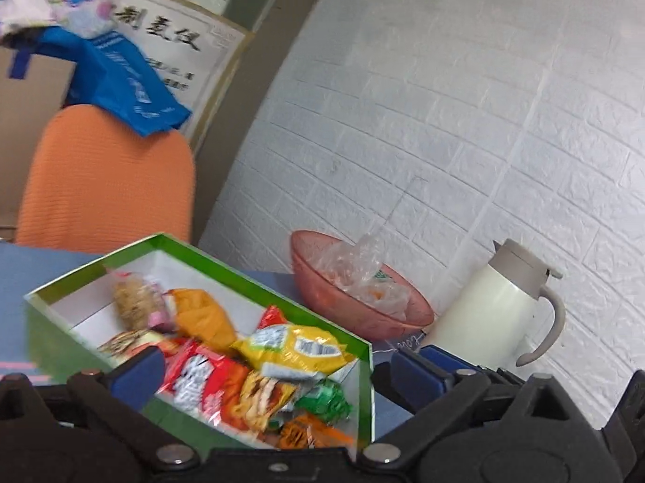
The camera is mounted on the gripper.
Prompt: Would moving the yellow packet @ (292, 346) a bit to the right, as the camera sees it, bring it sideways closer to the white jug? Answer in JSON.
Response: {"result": "yes"}

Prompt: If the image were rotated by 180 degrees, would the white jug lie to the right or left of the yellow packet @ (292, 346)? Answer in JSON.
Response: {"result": "left"}

